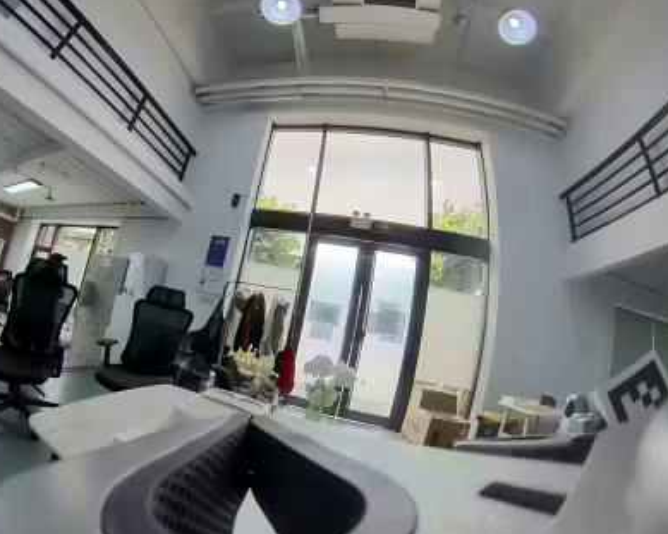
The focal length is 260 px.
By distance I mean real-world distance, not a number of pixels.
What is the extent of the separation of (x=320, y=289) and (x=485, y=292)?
7.894ft

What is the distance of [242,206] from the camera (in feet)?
12.06

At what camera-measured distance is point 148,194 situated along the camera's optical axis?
8.923 feet

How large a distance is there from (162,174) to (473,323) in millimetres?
4753

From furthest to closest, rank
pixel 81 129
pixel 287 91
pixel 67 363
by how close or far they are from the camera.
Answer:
pixel 287 91 → pixel 67 363 → pixel 81 129

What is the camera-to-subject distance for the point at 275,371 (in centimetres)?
293.0

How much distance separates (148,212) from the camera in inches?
141.00

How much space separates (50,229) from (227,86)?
5025 mm

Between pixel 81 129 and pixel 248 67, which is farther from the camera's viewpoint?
pixel 248 67

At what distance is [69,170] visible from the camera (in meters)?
2.34

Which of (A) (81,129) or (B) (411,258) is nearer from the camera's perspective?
(A) (81,129)

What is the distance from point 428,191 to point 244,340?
11.512 ft

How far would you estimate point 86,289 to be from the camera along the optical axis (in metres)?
2.77

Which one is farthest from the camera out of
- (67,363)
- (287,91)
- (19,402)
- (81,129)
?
(287,91)

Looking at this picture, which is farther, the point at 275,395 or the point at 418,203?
the point at 418,203

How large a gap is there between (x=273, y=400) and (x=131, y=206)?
158.38 inches

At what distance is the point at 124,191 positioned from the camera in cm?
313.6

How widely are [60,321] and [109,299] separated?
2.06 meters

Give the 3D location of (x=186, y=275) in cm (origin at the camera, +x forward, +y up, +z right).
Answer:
(334.7, -9.9, -212.7)

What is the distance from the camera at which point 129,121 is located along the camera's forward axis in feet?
7.69

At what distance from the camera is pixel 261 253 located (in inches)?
149.72

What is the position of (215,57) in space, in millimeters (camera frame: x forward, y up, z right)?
(3708, 3892, -1823)

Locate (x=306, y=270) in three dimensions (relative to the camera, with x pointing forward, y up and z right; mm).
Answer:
(3752, -46, -388)
